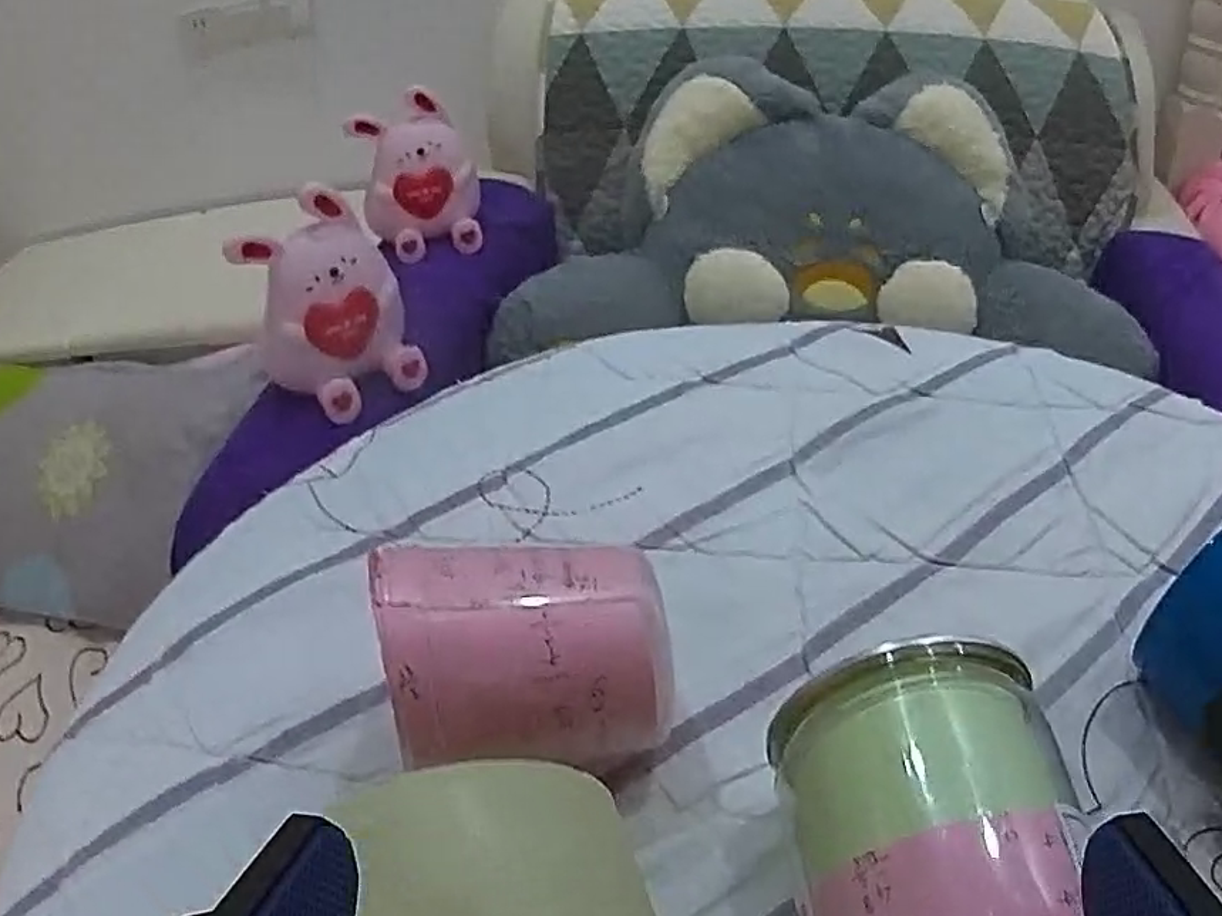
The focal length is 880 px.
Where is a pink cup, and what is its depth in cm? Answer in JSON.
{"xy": [519, 659], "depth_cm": 19.7}
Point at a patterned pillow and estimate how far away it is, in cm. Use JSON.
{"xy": [831, 47], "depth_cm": 80.8}
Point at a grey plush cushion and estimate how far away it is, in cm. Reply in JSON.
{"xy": [817, 246], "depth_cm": 76.9}
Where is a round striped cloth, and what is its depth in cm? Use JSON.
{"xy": [733, 474], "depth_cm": 32.0}
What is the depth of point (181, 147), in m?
1.085
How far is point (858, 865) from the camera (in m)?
0.163
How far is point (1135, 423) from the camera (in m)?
0.343
